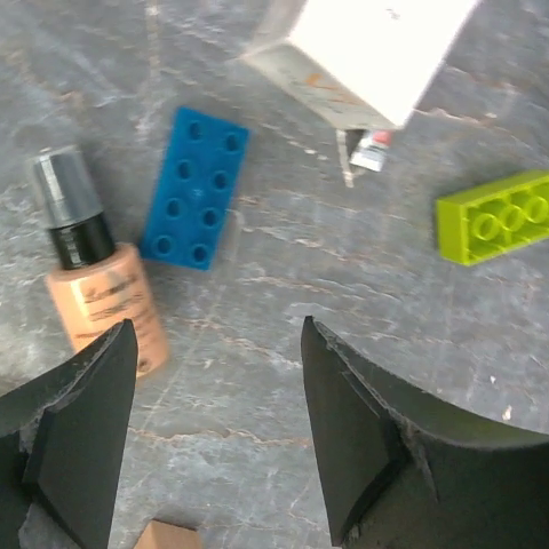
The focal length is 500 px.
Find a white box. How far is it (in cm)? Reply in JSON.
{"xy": [349, 54], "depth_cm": 17.0}
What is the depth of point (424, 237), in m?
0.26
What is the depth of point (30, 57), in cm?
18.4
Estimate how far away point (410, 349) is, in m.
0.28
